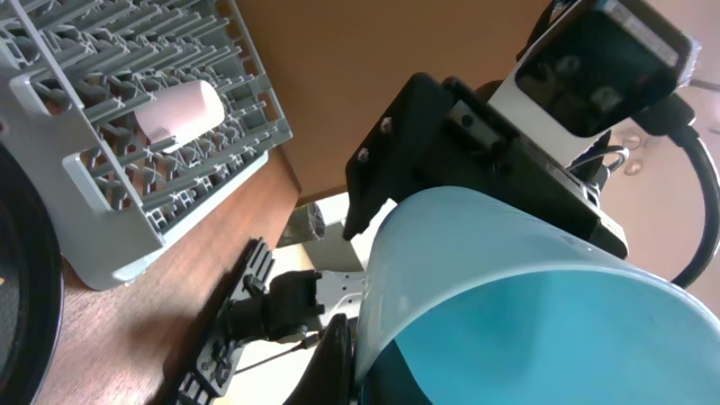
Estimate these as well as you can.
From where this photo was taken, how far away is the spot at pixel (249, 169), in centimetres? 72.5 cm
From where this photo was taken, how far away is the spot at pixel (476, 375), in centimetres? 12.8 cm
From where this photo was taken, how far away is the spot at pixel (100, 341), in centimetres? 37.1 cm
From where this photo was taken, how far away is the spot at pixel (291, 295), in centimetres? 48.9 cm
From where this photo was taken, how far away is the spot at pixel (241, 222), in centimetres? 69.3 cm
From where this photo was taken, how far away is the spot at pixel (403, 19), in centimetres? 80.1 cm
